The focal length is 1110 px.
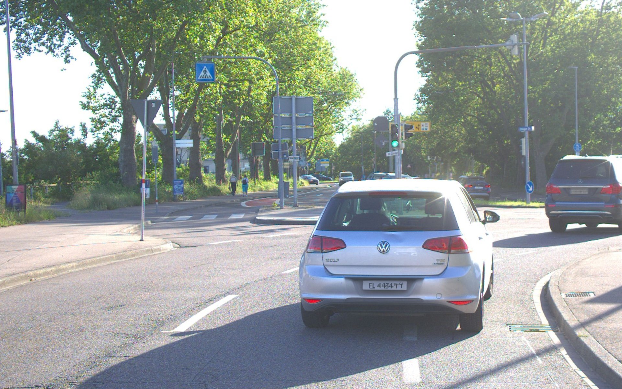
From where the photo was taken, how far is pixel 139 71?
5861cm

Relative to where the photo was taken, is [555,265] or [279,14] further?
[279,14]

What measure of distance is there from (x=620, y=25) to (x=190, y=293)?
6616 centimetres

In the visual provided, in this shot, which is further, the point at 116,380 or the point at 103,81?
the point at 103,81

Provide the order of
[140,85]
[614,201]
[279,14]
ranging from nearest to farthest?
[614,201] < [279,14] < [140,85]

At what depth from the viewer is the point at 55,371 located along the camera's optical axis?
881 cm

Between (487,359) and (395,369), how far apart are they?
3.02 feet

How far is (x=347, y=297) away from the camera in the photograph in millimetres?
9763

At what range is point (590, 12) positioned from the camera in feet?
250

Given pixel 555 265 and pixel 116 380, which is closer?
pixel 116 380

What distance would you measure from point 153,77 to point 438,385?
54.4 m

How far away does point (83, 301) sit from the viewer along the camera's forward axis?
1361cm

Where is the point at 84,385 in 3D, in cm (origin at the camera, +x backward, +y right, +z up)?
(-808, -164, -141)

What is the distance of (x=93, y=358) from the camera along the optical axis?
9289 millimetres

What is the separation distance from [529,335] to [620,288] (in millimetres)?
3279

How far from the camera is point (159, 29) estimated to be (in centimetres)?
5211

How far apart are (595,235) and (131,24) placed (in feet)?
131

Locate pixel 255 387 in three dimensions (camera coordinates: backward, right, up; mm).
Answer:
(-7954, -386, -1399)

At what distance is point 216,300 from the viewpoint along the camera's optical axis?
524 inches

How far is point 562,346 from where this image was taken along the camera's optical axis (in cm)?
990

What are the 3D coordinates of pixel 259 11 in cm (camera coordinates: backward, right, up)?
(-5590, -252, 895)

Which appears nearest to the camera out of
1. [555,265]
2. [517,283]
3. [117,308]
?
[117,308]

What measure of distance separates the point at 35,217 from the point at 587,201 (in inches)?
729
